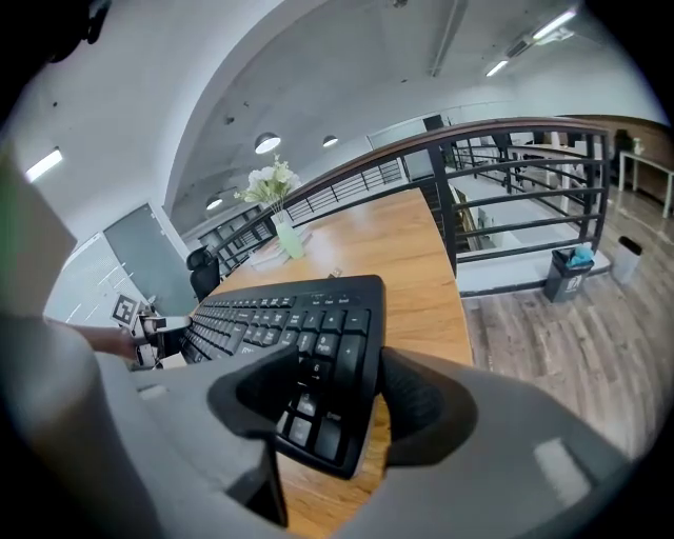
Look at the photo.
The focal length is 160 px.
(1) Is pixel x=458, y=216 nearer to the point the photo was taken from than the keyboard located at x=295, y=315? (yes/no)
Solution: No.
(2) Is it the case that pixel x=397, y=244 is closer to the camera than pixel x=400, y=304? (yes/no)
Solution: No.
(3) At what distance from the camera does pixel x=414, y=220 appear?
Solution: Around 40.2 centimeters.
